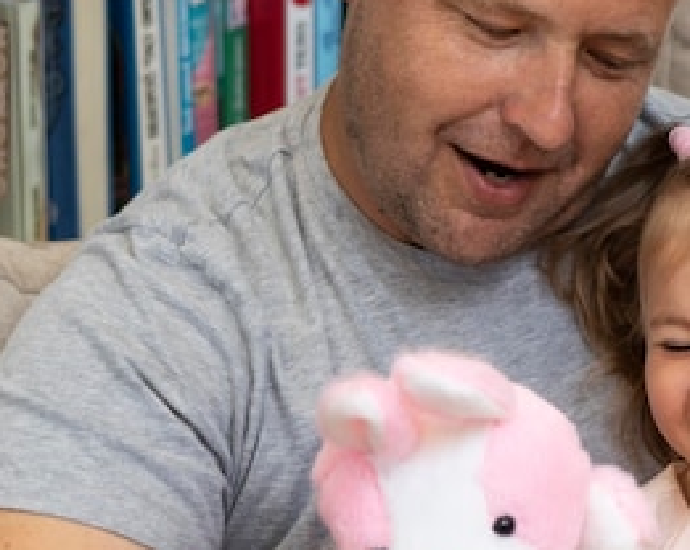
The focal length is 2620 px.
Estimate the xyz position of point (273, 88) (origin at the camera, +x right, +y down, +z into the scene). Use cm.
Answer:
(-6, -17, 239)

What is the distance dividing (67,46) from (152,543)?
848 millimetres

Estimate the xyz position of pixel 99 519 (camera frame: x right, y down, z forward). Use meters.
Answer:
(-0.14, 0.14, 1.50)

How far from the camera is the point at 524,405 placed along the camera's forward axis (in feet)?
4.42

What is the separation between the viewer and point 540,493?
4.35 ft

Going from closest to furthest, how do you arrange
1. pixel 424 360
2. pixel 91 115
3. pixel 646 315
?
pixel 424 360, pixel 646 315, pixel 91 115

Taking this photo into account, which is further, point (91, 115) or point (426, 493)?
point (91, 115)

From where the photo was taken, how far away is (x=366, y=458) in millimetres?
1346

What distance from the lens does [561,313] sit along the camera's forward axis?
172 cm

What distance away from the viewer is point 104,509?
4.93 ft

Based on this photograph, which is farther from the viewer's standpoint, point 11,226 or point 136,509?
point 11,226

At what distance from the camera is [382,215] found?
66.7 inches

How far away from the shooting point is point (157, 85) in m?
2.33

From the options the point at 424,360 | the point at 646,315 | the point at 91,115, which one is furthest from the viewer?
the point at 91,115

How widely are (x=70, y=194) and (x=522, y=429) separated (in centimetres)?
105

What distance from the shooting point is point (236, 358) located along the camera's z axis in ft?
5.31

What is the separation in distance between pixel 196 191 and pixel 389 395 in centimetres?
42

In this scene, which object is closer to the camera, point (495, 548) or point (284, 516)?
point (495, 548)

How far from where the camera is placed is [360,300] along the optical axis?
167cm

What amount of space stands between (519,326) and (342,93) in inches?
7.5

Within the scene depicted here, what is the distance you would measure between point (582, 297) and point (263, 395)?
23 cm

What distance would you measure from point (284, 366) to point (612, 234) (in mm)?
241

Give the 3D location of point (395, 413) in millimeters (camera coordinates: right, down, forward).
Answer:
(25, 69, 1303)
